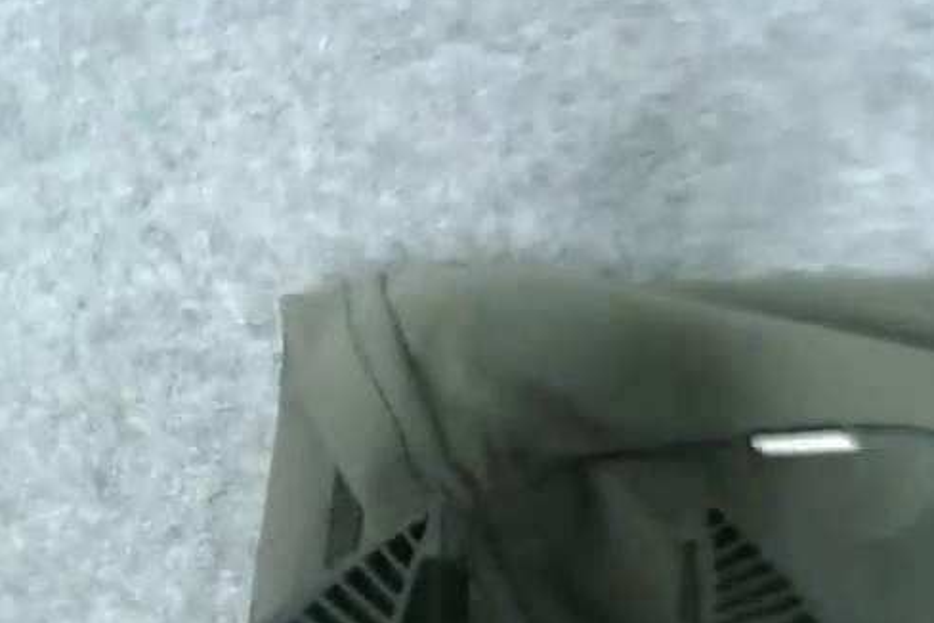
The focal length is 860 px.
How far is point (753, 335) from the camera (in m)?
0.154
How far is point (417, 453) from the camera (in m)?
0.151
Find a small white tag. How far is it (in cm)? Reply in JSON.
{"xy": [806, 442], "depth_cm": 15.2}
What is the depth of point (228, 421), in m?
0.166
